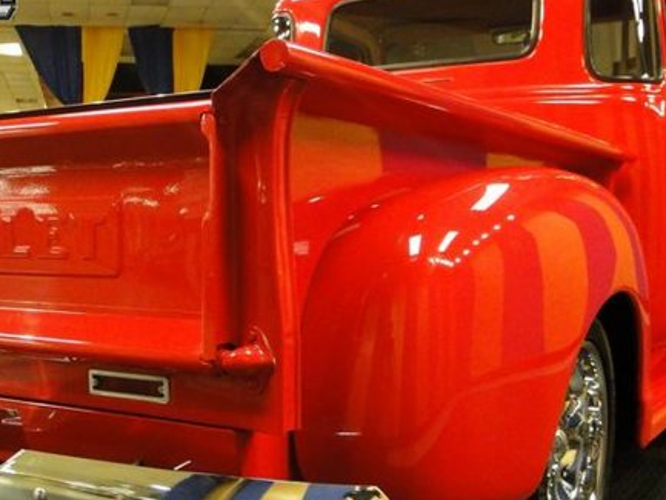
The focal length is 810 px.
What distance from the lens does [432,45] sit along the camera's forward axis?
321 centimetres

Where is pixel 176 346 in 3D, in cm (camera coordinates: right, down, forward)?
(-28, 17, 141)

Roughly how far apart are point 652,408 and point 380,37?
172cm

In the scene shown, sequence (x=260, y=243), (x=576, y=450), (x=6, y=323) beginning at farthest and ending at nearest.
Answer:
(x=576, y=450)
(x=6, y=323)
(x=260, y=243)

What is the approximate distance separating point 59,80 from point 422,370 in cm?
1267

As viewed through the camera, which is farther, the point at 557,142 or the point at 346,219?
the point at 557,142

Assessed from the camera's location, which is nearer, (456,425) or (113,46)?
(456,425)

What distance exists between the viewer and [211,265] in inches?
52.7

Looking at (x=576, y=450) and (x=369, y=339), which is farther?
(x=576, y=450)

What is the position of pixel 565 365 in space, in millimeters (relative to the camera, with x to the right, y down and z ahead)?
(485, 244, 1755)

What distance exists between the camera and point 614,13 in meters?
2.94

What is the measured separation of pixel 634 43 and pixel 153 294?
7.05 ft

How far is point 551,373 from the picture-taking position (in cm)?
171

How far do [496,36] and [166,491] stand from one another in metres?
2.25

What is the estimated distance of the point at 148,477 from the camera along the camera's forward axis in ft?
4.51

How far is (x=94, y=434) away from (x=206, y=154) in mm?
627

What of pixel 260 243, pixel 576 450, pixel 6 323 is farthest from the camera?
pixel 576 450

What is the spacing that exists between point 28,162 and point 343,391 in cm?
79

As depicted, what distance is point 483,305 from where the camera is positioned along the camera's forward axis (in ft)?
5.02

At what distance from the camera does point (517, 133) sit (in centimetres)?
192

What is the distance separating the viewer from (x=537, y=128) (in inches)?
78.1

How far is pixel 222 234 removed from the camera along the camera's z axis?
1.33m

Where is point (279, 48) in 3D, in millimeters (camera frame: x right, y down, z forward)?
(-82, -301, 1218)
